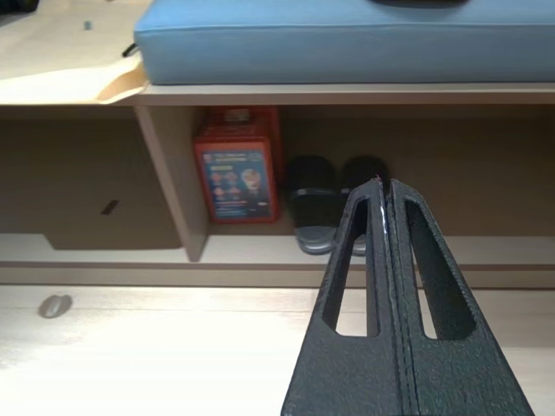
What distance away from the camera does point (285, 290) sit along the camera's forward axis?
36.49 inches

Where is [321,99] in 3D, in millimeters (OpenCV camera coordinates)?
(63, -150, 647)

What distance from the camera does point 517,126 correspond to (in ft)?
3.63

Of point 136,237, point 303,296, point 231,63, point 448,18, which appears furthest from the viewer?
point 136,237

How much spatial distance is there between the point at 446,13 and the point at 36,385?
0.88 m

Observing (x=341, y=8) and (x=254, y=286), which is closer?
(x=341, y=8)

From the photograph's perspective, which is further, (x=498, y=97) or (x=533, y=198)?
(x=533, y=198)

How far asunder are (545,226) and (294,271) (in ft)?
1.66

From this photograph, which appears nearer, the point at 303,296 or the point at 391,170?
the point at 303,296

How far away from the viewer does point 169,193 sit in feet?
2.63

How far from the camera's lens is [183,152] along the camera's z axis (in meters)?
0.83

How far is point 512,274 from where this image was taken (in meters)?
0.83

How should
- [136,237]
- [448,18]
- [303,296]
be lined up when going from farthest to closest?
[136,237] → [303,296] → [448,18]

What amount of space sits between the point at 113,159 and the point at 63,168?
11.2cm

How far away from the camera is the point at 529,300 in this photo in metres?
0.84

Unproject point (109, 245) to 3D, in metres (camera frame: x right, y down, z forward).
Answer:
(-0.324, 0.075, 0.979)

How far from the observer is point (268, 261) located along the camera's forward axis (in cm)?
90.0

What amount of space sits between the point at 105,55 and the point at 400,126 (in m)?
0.70

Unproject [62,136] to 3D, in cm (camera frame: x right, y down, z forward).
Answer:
(-53.4, -18.2, 127.5)

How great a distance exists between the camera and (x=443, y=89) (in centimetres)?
61.9

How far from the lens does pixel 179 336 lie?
34.88 inches

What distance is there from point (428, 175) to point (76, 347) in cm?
77.8

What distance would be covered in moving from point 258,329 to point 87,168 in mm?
588
